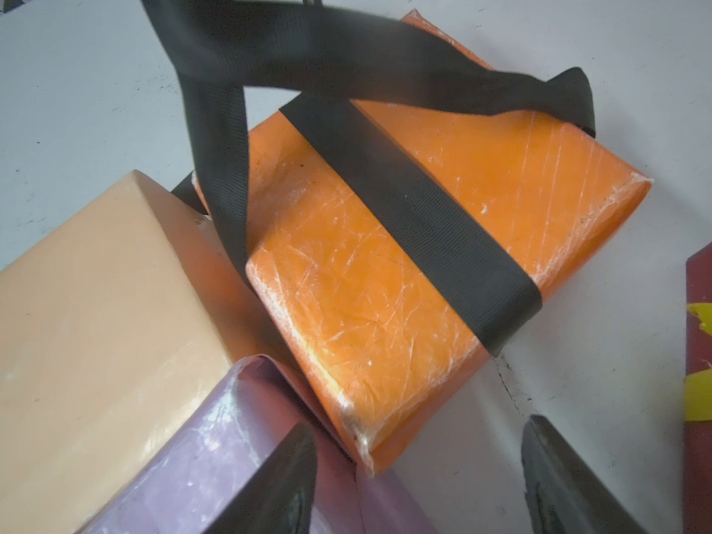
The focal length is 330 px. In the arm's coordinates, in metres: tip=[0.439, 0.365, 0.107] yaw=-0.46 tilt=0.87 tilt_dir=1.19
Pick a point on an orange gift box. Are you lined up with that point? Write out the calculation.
Orange gift box: at (385, 349)
Spot straight below the gripper: (393, 430)
Offset right in the picture: about -0.003 m
Offset up in the picture: about 0.023 m
Picture right, in the arm's axes = (cos(yaw), sin(yaw)) = (cos(-0.46), sin(-0.46)) = (0.896, -0.444)
Picture up, in the arm's axes = (-sin(yaw), cos(yaw)) = (0.444, 0.896)
Move = offset right * picture right + offset up * picture up = -0.003 * (0.896, -0.444) + 0.023 * (0.444, 0.896) = (0.008, 0.022) m
Target = tip + move = (0.439, 0.365) + (0.008, 0.022) = (0.447, 0.387) m
Distance to move = sqrt(0.008^2 + 0.022^2) = 0.023 m
Lined up (within 0.02 m)? 0.023 >= 0.02, so no
